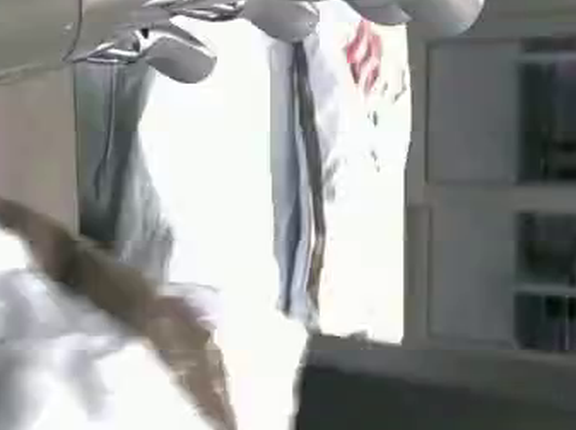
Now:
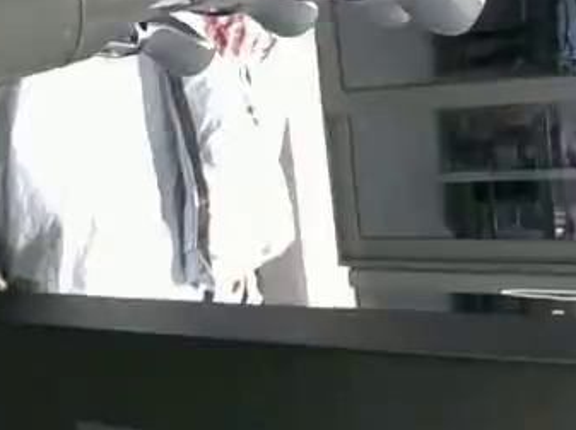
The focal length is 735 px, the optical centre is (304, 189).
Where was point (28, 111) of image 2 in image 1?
[158, 111]
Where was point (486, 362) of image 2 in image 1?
out of view
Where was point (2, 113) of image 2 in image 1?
[131, 110]
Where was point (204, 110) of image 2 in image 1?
[331, 144]
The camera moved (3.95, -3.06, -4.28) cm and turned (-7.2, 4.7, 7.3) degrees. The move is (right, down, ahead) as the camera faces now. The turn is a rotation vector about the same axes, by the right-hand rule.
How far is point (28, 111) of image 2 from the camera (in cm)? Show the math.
Match in image 1: (158, 111)
Lens distortion: small
Corrected for the turn = (158, 111) rotated by (7.2, -4.7, -7.3) degrees = (75, 38)
Shift in y = 38 − 111 = -73 px
Pixels from centre = 38 − 189 = -151 px
Depth = (focal length × move down − pixels from centre × move ahead) / shift = (735 × (-3.06) − (-151) × (-4.28)) / (-73) = (-2249.1 − 646.28) / (-73) = -2895.38 / (-73) = 39.7 cm
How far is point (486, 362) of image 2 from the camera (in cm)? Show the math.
Match in image 1: out of view, so can't triangulate
Depth by eye ≈ 24.2 cm
